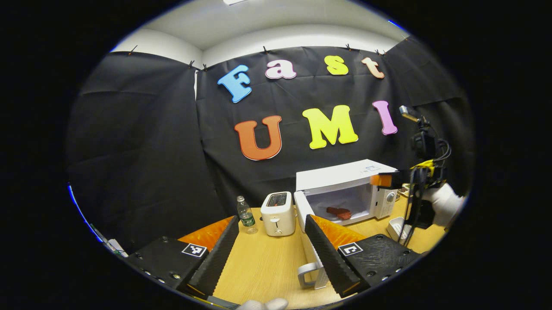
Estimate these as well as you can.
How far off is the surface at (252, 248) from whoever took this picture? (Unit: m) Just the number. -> 0.419
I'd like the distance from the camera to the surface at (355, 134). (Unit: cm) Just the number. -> 78.8
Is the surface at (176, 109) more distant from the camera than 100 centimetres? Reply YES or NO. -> NO.
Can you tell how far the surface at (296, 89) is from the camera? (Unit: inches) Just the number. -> 31.7
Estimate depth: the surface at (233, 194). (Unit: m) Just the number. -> 0.884
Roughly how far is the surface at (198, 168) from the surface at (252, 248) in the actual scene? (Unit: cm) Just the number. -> 59.9
